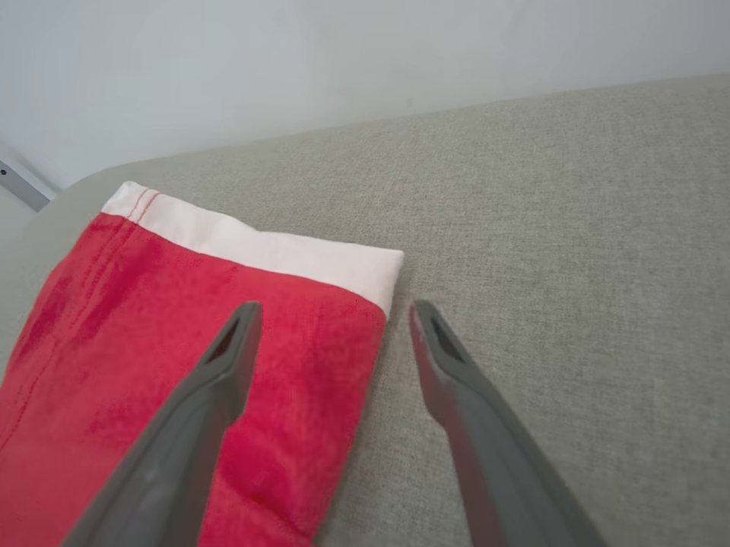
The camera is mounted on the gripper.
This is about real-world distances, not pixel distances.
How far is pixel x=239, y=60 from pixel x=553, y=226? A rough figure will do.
438 millimeters
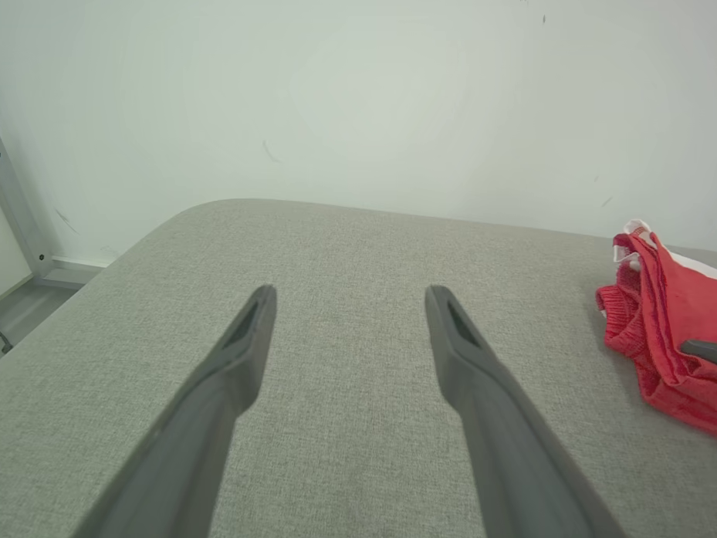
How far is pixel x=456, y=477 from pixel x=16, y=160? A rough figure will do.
906 millimeters
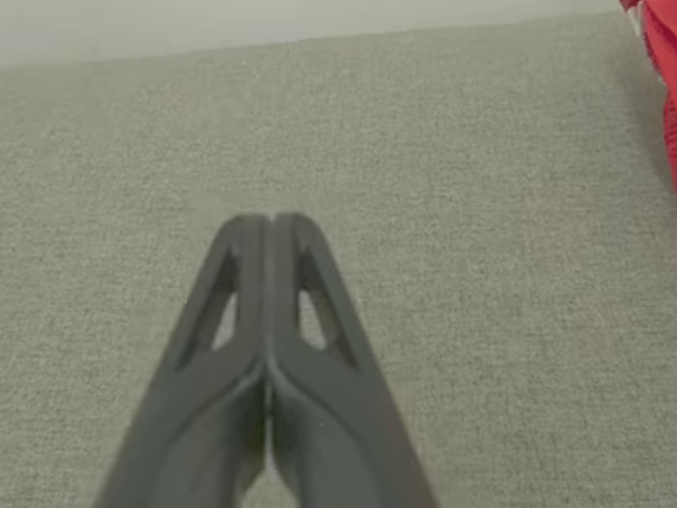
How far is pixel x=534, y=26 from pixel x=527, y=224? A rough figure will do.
174 millimeters
